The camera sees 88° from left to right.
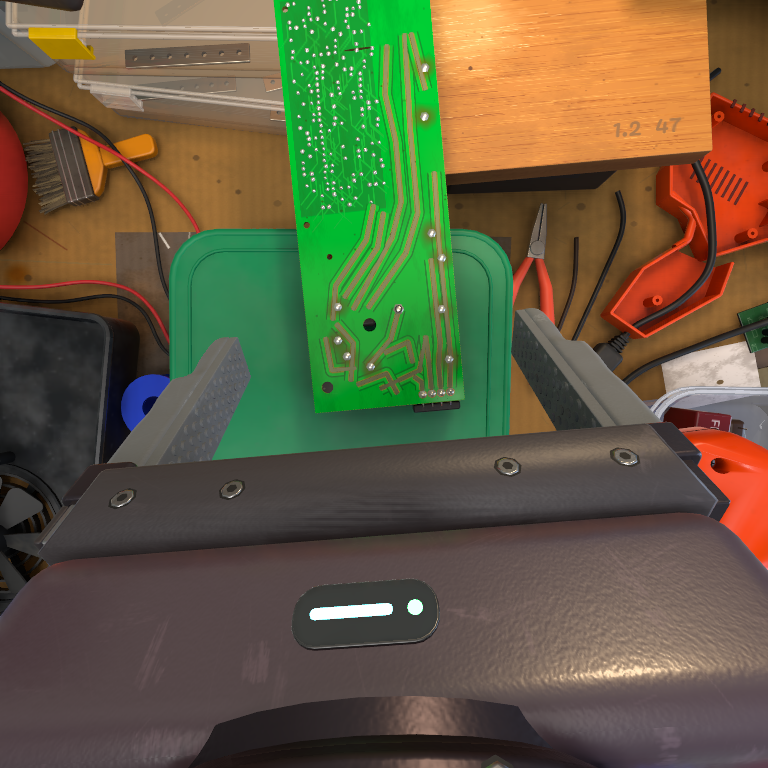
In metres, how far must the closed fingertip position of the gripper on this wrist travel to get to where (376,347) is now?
0.051

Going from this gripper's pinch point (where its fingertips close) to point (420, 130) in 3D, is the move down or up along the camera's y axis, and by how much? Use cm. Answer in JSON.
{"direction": "up", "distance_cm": 11.8}

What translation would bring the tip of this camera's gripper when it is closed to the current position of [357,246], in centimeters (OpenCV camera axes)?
(-1.1, -5.8, 4.9)

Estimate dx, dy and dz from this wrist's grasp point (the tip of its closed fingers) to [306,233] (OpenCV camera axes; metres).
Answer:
(-0.039, -0.065, 0.049)

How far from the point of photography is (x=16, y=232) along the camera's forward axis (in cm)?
34.0

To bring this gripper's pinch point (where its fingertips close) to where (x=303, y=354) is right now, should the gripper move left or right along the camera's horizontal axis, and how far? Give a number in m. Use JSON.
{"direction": "left", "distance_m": 0.047}

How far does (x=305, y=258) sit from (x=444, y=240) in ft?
0.247

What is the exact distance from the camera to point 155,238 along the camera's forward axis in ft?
1.090

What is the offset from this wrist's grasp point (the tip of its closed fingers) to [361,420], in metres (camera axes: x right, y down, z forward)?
(-0.011, 0.039, 0.083)

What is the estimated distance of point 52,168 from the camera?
329 mm

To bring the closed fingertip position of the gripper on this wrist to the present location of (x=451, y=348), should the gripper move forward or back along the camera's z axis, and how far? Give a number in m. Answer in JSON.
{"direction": "forward", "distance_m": 0.049}

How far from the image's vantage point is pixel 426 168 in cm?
20.9

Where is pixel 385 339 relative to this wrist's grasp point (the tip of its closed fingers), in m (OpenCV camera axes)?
(0.004, -0.008, 0.050)

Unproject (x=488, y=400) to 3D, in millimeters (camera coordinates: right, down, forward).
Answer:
(64, 10, 242)

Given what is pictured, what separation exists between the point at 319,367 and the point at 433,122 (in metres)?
0.143

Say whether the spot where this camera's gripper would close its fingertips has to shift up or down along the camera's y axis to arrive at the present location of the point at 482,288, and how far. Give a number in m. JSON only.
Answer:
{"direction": "up", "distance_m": 0.042}

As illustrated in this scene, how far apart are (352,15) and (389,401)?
20.4 cm

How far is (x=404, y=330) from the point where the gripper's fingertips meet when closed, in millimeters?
53

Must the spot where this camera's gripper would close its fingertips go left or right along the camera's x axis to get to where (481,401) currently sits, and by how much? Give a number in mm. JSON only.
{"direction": "right", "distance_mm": 63}

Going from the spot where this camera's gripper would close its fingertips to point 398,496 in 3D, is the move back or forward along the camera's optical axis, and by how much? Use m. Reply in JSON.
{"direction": "back", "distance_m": 0.095}
